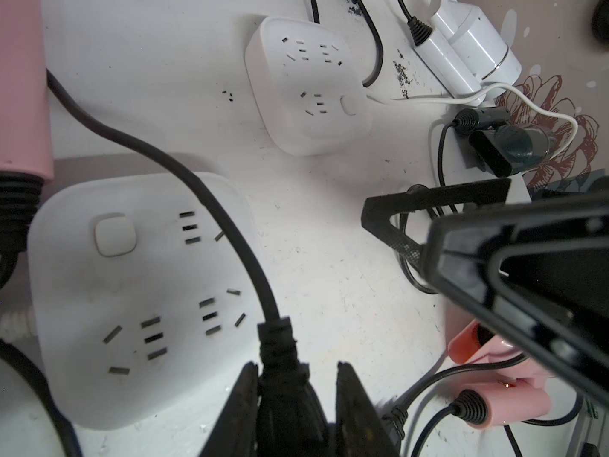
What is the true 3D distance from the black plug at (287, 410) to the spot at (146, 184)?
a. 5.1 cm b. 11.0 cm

b

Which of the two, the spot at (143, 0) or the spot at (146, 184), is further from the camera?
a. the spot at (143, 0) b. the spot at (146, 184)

a

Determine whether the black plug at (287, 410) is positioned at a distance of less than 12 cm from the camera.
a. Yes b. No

a

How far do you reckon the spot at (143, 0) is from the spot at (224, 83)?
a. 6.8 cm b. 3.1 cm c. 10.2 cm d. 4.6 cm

a

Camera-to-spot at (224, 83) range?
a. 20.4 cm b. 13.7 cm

a

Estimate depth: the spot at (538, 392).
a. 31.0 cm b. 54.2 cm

a

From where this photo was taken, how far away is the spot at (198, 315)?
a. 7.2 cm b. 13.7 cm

b

